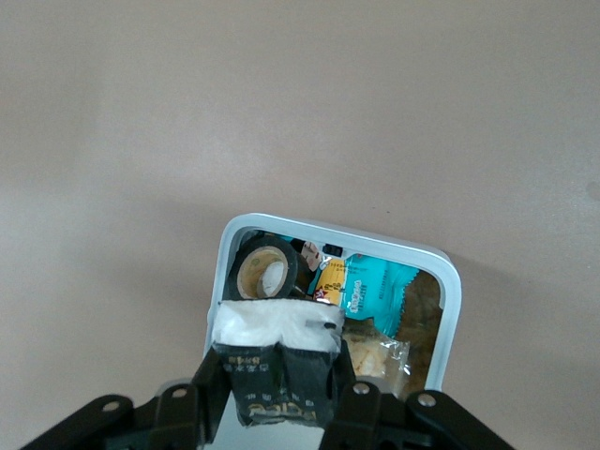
Along the tool axis, the teal wrapper @ (x=371, y=287) sits beyond the tool tip by 58 millimeters.
Before approaching the teal wrapper @ (x=371, y=287), the arm must first move 53 millimeters right and 16 millimeters up.
The lateral offset of the black packet @ (x=280, y=375) from the gripper fingertips is 2 millimeters right.
